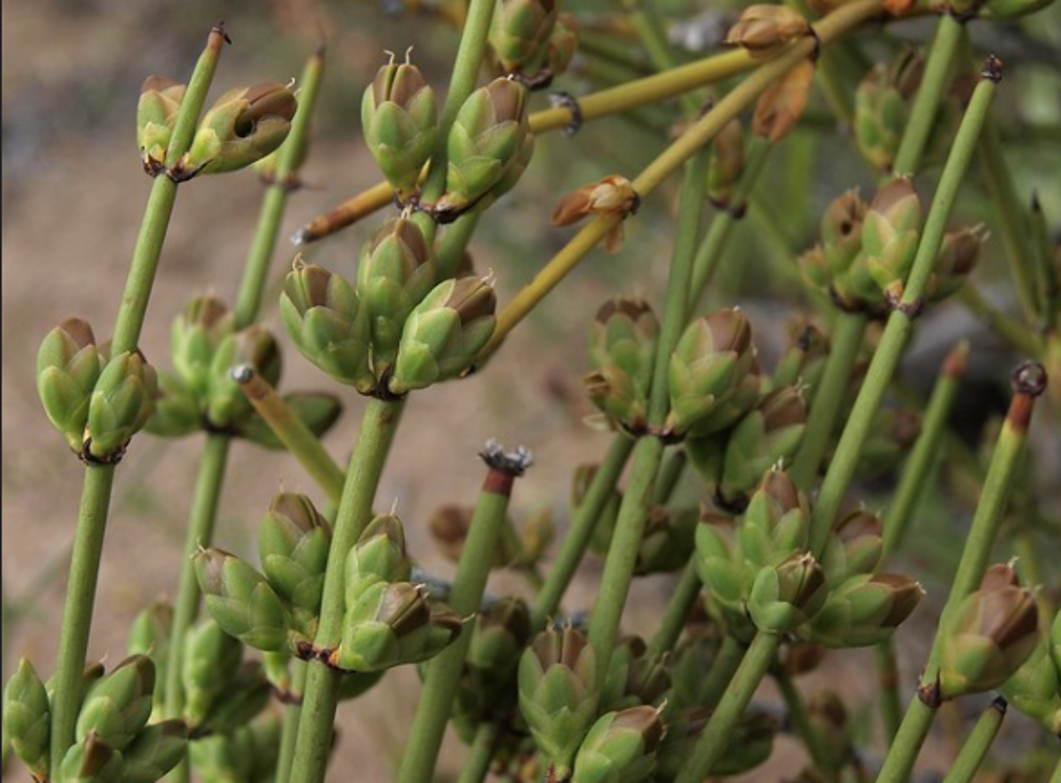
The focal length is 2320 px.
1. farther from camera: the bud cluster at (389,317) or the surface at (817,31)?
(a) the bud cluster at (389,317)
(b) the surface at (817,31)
(b) the surface at (817,31)
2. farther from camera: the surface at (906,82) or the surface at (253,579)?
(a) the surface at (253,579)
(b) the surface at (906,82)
(b) the surface at (906,82)
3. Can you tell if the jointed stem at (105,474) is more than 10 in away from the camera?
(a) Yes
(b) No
(b) No
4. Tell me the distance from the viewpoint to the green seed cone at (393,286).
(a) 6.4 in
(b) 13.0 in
(a) 6.4 in
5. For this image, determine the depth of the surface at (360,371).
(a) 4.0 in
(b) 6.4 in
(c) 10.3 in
(b) 6.4 in
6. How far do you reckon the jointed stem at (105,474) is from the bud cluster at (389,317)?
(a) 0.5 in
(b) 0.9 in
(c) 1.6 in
(b) 0.9 in
